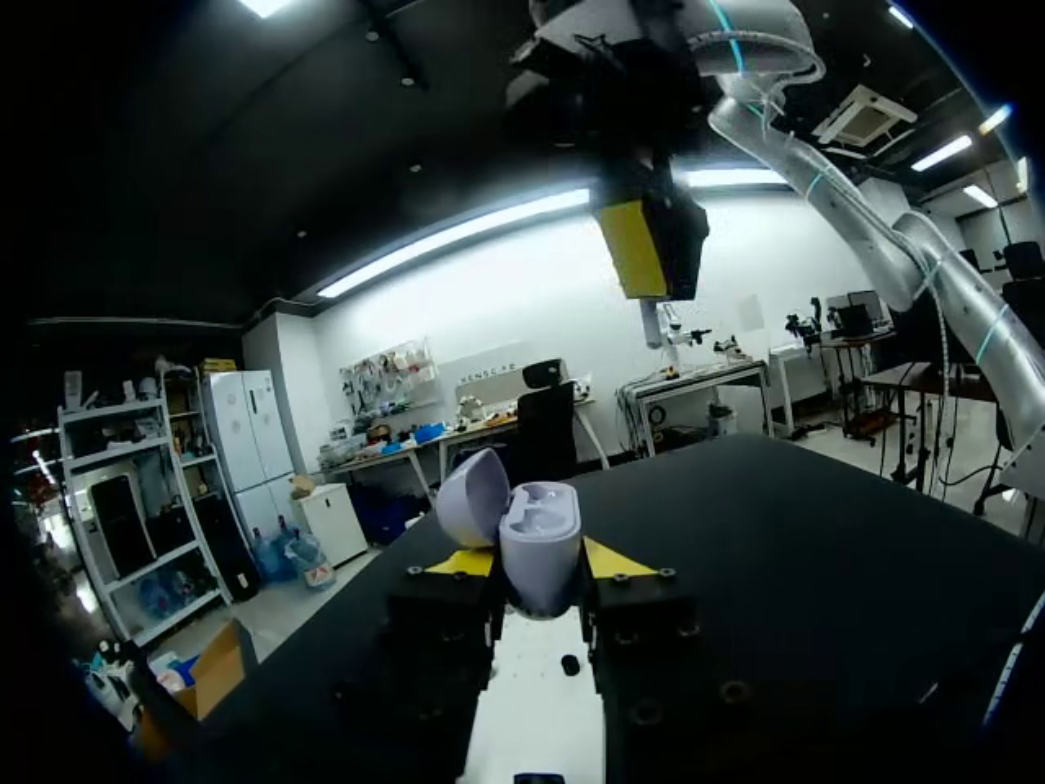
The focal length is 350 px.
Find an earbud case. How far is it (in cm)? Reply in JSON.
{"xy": [533, 525], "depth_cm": 9.7}
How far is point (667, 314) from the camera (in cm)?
252.0
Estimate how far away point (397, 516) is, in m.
2.603
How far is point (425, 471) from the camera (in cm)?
306.3
